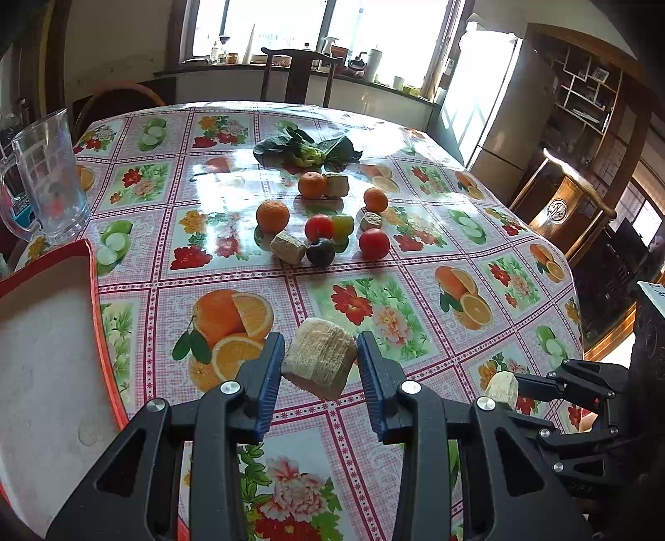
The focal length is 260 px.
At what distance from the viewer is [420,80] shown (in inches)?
54.11

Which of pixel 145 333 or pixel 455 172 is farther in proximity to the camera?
pixel 455 172

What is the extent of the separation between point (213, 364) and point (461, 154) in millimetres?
1732

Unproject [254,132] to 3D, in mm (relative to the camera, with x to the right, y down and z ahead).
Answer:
(-113, -246, 391)

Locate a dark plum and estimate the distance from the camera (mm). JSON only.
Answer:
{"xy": [320, 251], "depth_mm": 235}

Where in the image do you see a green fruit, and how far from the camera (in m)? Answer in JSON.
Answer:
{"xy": [343, 225], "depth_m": 0.269}

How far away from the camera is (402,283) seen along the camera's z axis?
25.4 cm

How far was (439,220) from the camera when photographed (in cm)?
36.6

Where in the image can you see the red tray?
(95, 291)

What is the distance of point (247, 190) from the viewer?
307 mm

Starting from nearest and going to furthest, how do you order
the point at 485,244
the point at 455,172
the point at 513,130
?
the point at 485,244 → the point at 455,172 → the point at 513,130

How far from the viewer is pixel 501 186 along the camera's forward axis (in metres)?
1.371

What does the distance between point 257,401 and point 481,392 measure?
213 mm

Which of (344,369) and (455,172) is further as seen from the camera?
(455,172)

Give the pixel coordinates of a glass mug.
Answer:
[45,175]

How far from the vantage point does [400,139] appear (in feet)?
1.684

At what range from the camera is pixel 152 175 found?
0.960ft

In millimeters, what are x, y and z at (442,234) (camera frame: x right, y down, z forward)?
(178, -56, 339)

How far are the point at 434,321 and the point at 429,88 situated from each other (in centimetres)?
197.7

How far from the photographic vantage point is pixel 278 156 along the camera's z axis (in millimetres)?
373

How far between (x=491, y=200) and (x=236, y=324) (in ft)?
1.853
